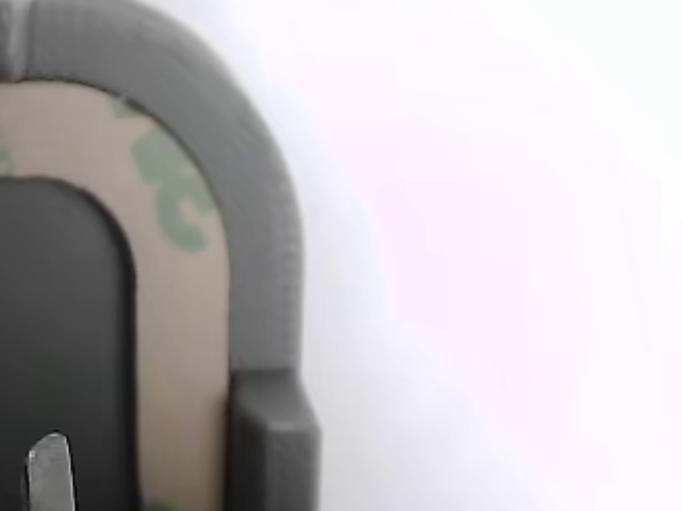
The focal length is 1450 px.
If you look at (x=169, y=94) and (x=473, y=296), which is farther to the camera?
(x=473, y=296)

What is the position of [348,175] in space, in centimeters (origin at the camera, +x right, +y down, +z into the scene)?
(0.1, -1.2, 22.5)

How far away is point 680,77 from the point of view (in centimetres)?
22.8

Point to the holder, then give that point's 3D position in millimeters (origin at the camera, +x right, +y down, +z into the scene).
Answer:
[258,269], at (-10, 2, 170)

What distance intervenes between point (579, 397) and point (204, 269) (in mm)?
94

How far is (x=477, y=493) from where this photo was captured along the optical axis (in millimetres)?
240

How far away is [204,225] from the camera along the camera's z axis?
0.543ft

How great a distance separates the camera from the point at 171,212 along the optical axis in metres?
0.165

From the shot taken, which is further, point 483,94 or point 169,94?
point 483,94

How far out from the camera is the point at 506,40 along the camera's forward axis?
0.223m

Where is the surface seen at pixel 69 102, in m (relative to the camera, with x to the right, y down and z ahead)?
(-0.030, -0.017, 0.159)

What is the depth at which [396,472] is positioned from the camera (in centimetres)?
23.7

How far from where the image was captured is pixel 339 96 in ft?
0.727

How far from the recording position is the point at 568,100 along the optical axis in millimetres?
227

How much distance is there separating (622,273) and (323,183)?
0.052 meters

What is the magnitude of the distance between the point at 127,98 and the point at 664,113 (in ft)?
0.335

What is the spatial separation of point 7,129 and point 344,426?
0.310 ft
